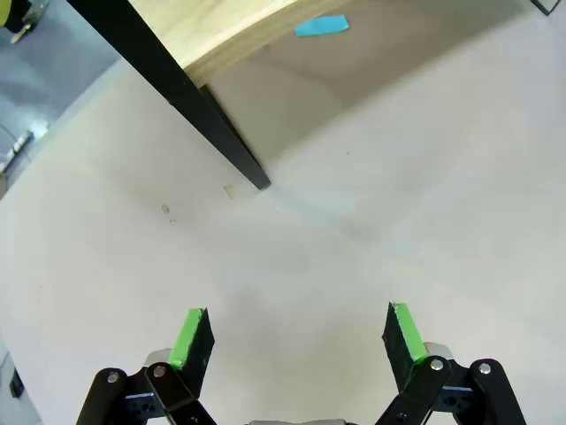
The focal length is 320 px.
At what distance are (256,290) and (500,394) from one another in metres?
0.194

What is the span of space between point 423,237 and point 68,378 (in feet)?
1.234

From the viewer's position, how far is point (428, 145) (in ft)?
0.782

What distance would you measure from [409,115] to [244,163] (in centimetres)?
14.9

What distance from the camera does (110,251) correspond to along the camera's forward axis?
266mm

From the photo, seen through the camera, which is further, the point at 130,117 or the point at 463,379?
the point at 130,117

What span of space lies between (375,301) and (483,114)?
186mm

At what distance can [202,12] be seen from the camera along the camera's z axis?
0.316ft

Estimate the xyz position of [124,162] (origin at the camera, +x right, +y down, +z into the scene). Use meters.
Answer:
(-0.155, -0.053, 0.276)

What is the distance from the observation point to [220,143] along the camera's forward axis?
14.8cm

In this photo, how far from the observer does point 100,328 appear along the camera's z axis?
0.847 feet

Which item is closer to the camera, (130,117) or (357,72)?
(357,72)

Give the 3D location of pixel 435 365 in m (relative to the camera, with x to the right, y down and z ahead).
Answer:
(0.047, 0.047, 0.087)

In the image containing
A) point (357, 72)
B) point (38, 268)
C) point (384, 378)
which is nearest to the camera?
point (384, 378)

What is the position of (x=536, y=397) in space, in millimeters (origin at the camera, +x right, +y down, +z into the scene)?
(228, 163, 193)

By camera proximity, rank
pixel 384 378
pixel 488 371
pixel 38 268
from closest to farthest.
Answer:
pixel 488 371
pixel 384 378
pixel 38 268

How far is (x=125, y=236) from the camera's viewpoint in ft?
0.869

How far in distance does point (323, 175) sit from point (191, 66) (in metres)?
0.164

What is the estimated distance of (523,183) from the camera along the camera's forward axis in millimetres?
222

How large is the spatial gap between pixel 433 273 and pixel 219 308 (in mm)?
169

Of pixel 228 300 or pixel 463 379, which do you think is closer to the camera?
pixel 463 379

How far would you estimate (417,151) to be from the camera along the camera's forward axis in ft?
0.785

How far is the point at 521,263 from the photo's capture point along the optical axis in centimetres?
21.5
